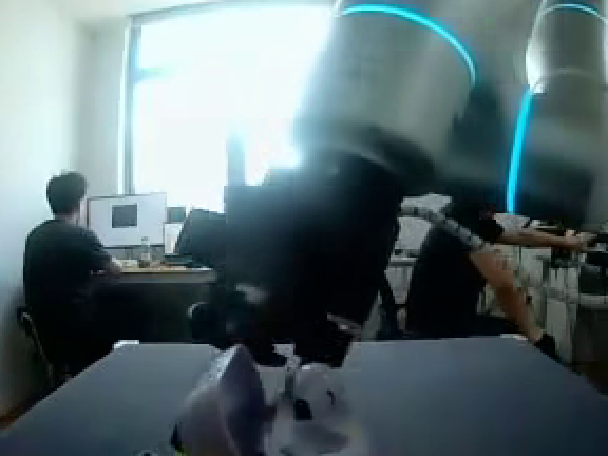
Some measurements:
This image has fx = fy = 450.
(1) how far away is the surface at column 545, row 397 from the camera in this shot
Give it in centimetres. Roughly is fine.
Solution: 42 centimetres
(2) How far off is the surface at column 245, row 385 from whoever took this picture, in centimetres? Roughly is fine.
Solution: 10 centimetres
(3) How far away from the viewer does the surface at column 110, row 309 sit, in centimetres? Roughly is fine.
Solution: 206 centimetres
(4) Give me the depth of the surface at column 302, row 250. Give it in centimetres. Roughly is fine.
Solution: 21 centimetres
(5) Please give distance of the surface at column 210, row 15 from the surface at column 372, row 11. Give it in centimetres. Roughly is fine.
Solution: 314 centimetres
